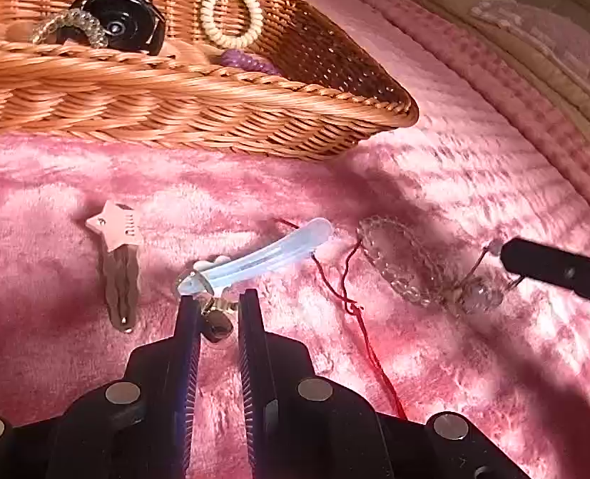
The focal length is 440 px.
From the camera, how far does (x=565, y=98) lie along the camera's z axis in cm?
76.9

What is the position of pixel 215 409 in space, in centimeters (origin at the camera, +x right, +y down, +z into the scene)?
(-2.4, 5.7, 13.6)

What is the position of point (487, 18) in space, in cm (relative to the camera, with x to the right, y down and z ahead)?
(46.8, -48.8, 85.7)

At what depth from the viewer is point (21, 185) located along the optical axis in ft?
0.515

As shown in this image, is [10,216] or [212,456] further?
[10,216]

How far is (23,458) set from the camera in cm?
5.6

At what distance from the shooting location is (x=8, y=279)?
0.423 feet

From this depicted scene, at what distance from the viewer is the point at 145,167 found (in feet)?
0.669

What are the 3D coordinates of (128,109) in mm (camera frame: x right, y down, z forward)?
(-75, -59, 184)

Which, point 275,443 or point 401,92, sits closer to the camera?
point 275,443

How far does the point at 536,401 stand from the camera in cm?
21.0

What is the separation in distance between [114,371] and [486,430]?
166 millimetres

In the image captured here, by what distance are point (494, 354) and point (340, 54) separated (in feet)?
0.752

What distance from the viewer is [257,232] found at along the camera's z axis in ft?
0.671

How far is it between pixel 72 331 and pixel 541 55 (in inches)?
39.17

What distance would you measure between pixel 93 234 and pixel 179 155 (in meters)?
0.076

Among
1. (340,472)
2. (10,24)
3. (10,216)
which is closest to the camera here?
(340,472)

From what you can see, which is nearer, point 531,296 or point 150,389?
point 150,389

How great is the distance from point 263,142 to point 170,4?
0.150 m

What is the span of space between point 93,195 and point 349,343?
12.7 cm

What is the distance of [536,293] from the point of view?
29.2 cm

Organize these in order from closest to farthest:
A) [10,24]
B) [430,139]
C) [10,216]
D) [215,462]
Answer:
[215,462] < [10,216] < [10,24] < [430,139]

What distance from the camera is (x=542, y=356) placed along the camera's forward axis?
242 mm
